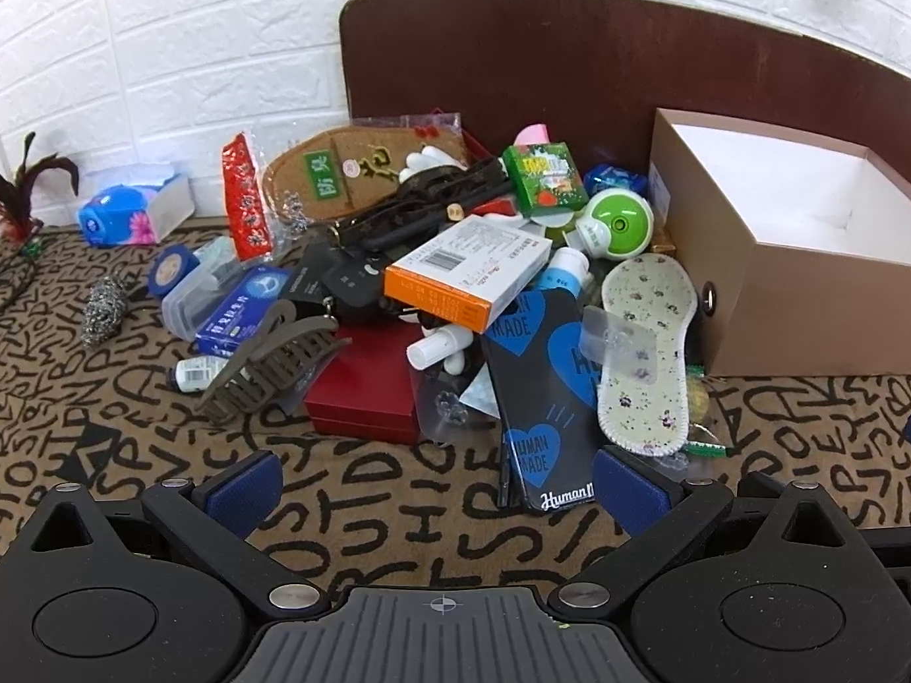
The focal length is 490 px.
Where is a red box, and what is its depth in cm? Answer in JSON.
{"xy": [362, 397], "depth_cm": 29.2}
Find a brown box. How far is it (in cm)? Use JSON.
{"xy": [813, 254], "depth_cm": 24.0}
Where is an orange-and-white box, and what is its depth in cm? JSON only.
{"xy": [472, 269], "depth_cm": 28.9}
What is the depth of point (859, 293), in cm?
24.9
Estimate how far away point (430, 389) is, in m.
0.30
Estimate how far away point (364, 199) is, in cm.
39.6
